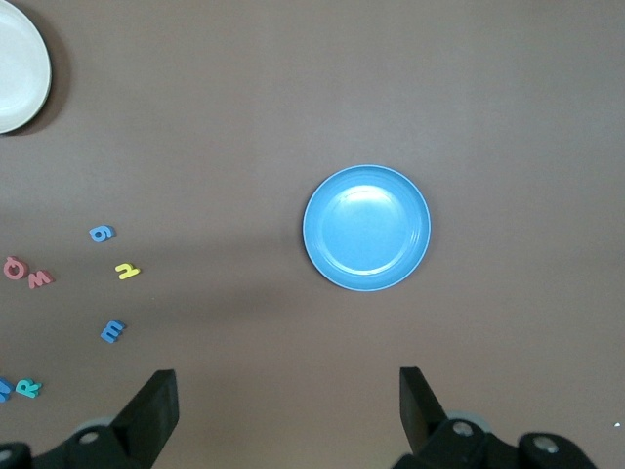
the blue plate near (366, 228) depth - 23.7 inches.
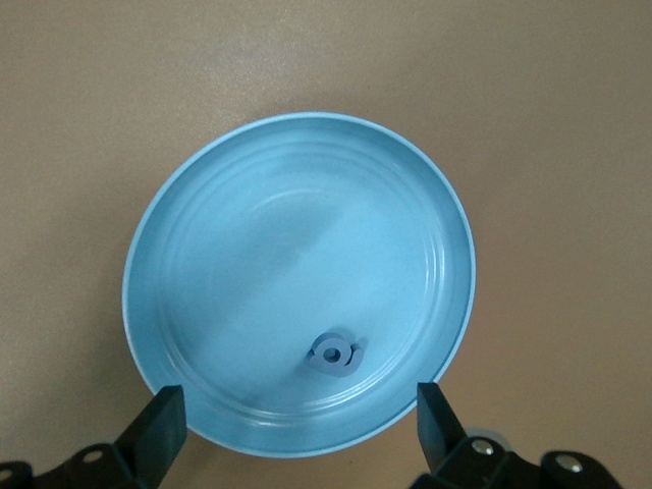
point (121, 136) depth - 7.8 inches.
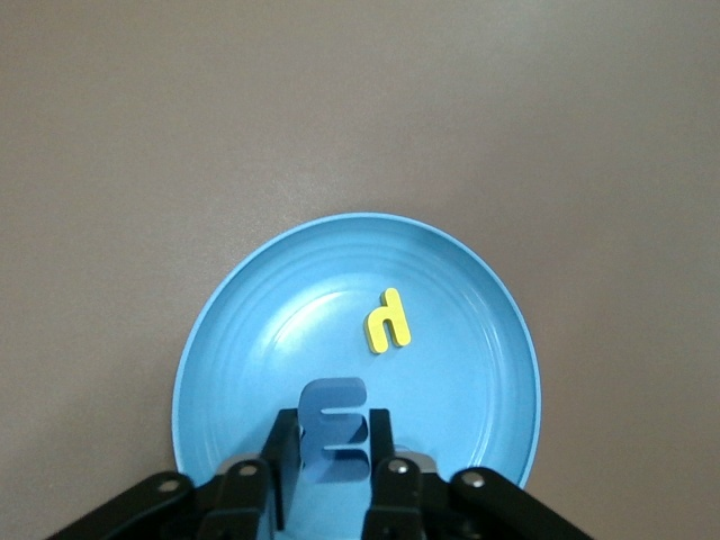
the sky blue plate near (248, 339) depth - 9.0 inches.
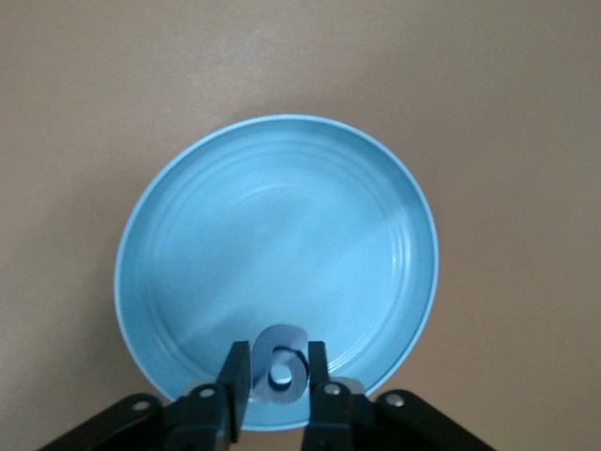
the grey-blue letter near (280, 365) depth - 5.7 inches.
